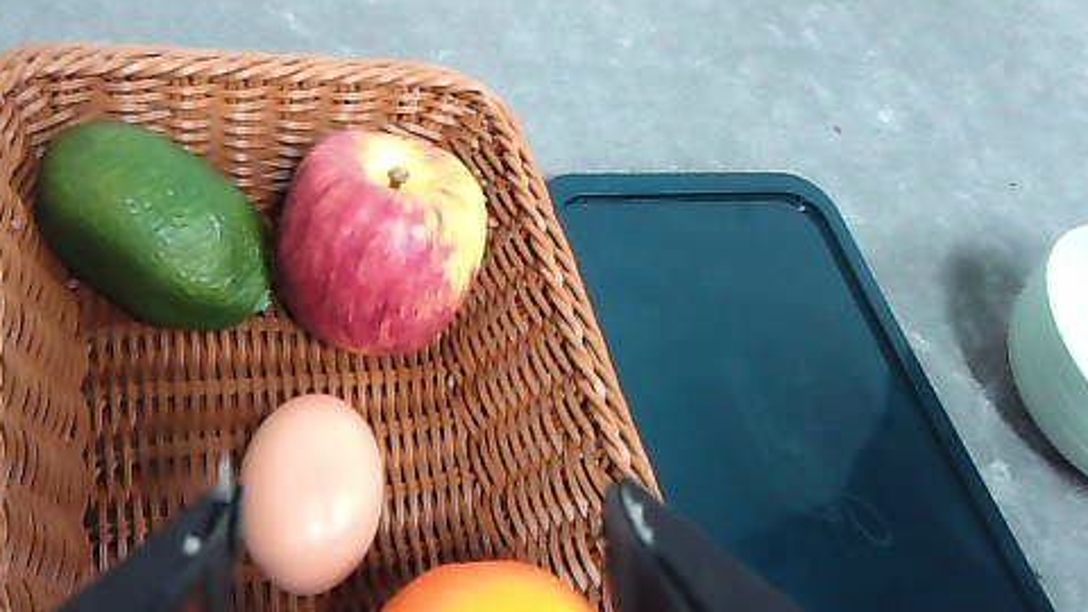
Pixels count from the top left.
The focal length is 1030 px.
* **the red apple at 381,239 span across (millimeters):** 69
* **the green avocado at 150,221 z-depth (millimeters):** 322
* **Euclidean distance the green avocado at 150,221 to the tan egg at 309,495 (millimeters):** 99
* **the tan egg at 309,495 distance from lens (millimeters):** 298
